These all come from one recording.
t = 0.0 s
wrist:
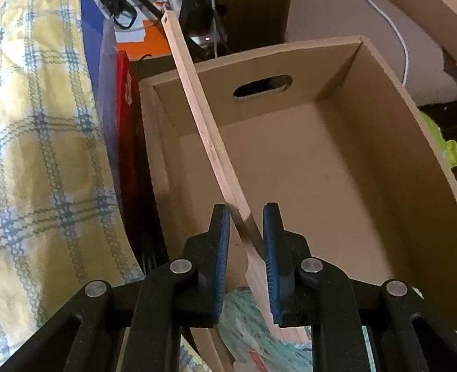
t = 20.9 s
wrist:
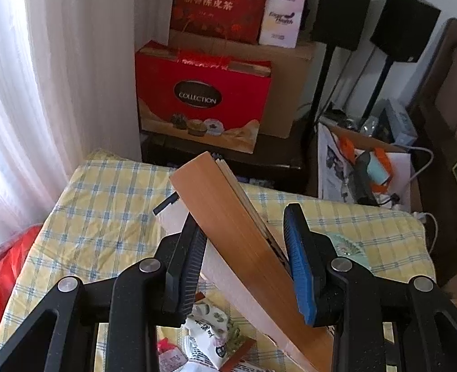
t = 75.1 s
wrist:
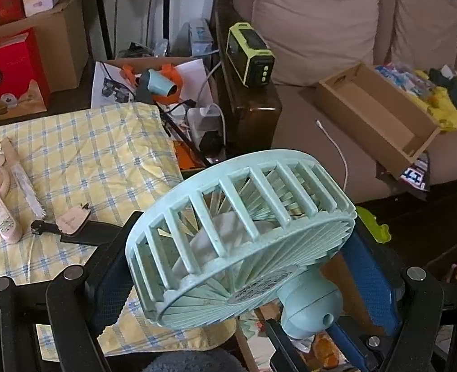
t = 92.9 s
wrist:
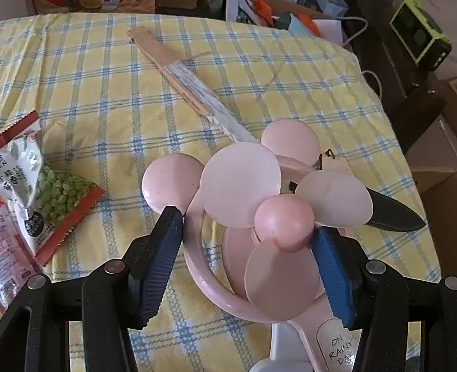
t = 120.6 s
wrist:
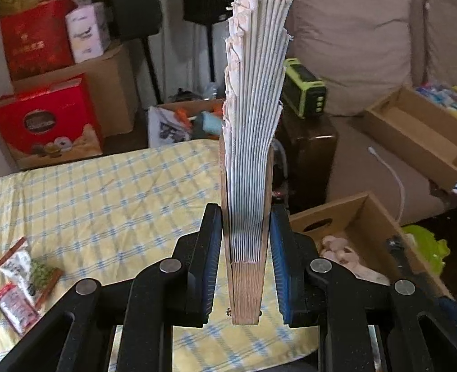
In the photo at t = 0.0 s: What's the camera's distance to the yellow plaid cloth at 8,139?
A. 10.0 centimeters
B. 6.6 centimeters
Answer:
A. 10.0 centimeters
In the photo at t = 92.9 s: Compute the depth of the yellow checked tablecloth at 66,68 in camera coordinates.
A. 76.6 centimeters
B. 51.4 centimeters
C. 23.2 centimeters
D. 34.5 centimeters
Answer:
C. 23.2 centimeters
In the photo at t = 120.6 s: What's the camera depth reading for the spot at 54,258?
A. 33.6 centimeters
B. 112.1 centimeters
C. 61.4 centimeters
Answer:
A. 33.6 centimeters
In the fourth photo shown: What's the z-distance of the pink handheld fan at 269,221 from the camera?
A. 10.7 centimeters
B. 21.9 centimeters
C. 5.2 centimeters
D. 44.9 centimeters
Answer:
A. 10.7 centimeters
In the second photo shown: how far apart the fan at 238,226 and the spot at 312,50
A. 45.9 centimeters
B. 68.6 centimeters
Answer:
B. 68.6 centimeters
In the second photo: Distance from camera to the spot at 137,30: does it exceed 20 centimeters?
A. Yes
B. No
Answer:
A. Yes
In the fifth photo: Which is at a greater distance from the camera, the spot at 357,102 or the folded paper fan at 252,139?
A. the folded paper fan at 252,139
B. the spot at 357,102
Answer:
B. the spot at 357,102
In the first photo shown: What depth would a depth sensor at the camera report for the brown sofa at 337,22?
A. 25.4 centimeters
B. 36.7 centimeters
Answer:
B. 36.7 centimeters
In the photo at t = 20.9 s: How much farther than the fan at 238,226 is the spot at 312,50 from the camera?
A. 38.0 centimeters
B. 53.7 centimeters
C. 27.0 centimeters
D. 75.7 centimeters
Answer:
B. 53.7 centimeters
